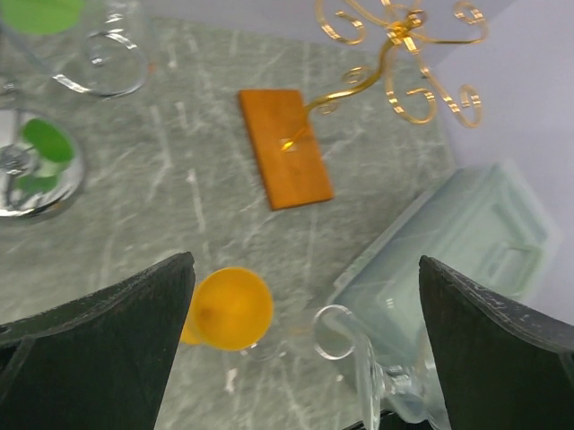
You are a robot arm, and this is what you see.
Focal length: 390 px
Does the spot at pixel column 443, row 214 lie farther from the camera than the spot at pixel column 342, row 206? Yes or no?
no

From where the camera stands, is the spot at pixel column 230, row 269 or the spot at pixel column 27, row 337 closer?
the spot at pixel column 27, row 337

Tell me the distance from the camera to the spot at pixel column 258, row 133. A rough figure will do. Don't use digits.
six hundred fifty millimetres

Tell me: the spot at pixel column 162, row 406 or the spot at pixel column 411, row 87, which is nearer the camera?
the spot at pixel column 162, row 406

